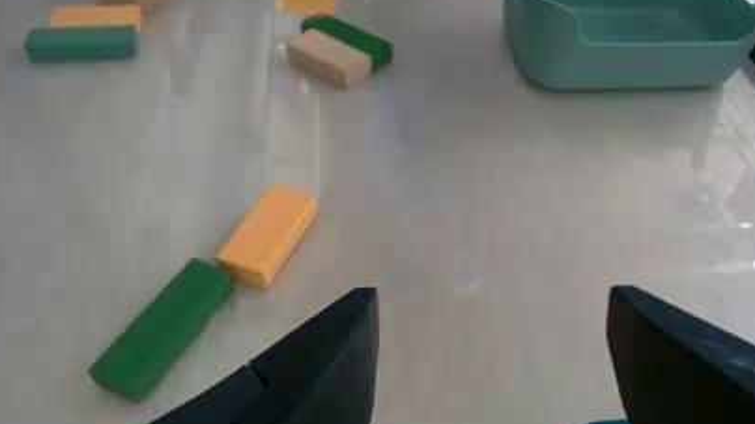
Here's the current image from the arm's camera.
Query: With pixel x growing to the right, is the x of the pale tan wooden block at (x=324, y=55) minus the x of the green block at (x=137, y=361) negative or positive?
Result: positive
Query: If a person has spotted the orange block at (x=260, y=245), is looking leftward in the picture the right advice for finding the green block at (x=137, y=361)?
Result: yes
Query: If both were the same real size, which would look bigger in the photo: the pale tan wooden block at (x=324, y=55) or the green block at (x=137, y=361)?
Result: the green block
